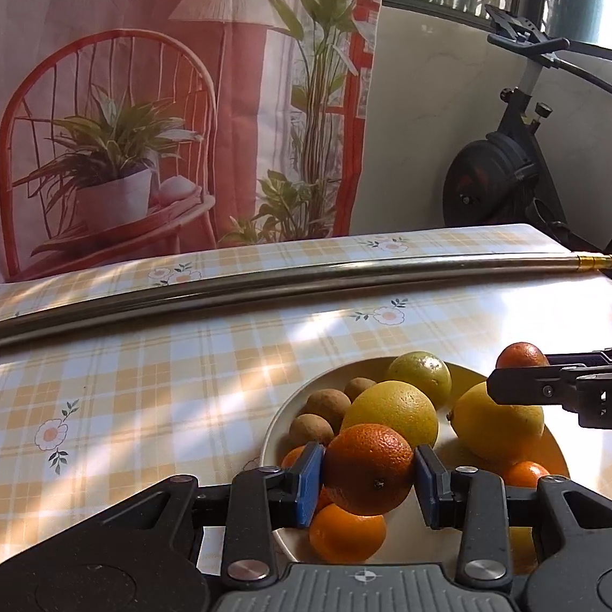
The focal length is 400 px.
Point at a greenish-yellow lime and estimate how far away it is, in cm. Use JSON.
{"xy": [420, 372], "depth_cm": 27.0}
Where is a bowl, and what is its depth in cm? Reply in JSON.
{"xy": [288, 417], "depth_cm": 25.3}
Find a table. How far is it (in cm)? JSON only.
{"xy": [132, 391], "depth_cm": 28.0}
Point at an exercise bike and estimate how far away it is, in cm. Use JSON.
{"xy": [524, 171], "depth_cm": 107.9}
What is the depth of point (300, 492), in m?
0.105
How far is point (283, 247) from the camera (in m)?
0.494
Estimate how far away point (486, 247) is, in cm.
56.7
